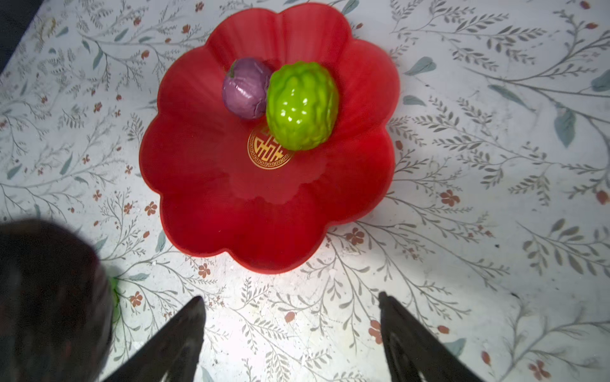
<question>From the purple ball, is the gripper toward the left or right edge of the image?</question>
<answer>Right.</answer>
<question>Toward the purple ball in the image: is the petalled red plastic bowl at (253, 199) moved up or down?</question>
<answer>Up.</answer>
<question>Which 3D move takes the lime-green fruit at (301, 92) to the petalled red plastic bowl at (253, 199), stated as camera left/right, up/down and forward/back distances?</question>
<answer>5.1 centimeters left, then 8.4 centimeters down, then 6.3 centimeters forward.</answer>
